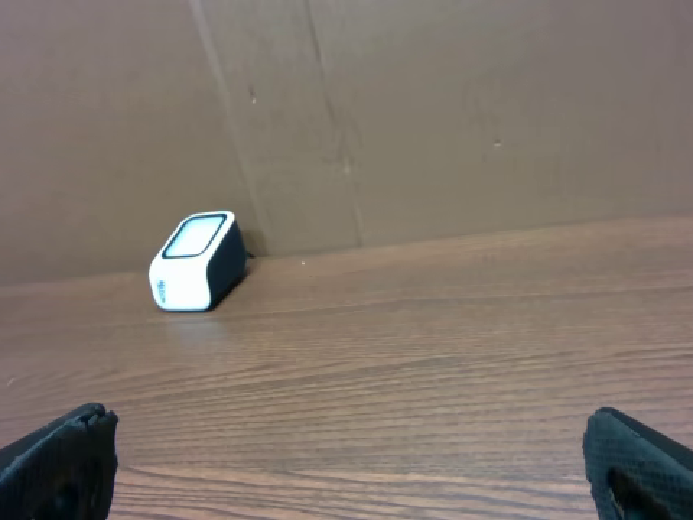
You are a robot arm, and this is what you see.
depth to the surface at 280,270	65.3 cm
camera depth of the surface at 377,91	56.7 cm
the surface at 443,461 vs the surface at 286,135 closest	the surface at 443,461
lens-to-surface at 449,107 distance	55.4 cm
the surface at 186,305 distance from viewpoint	59.1 cm
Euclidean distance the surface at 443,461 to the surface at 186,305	39.4 cm
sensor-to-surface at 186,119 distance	64.7 cm
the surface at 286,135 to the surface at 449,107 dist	21.4 cm
